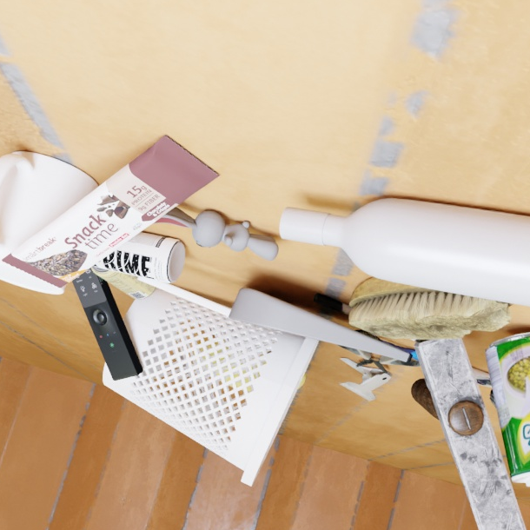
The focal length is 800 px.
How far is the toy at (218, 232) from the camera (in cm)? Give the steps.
Edges: (158, 221), (277, 245)
Real size across the line of sight ≈ 9.4 cm
Size in the image = √((277 − 158)² + (245 − 221)²) = 121 px
Distance = focal length × real size / size in the image = 800 × 9.4 / 121 = 62.1 cm
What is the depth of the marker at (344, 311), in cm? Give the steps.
Edges: (313, 299), (384, 335)
Real size across the line of sight ≈ 7.9 cm
Size in the image = √((384 − 313)² + (335 − 299)²) = 80 px
Distance = focal length × real size / size in the image = 800 × 7.9 / 80 = 79.0 cm
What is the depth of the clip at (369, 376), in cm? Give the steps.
Edges: (341, 383), (386, 383)
Real size across the line of sight ≈ 6.2 cm
Size in the image = 386 − 341 = 45 px
Distance = focal length × real size / size in the image = 800 × 6.2 / 45 = 110.2 cm
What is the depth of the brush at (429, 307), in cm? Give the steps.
Edges: (350, 296), (505, 326)
Real size across the line of sight ≈ 12.6 cm
Size in the image = √((505 − 350)² + (326 − 296)²) = 158 px
Distance = focal length × real size / size in the image = 800 × 12.6 / 158 = 63.8 cm
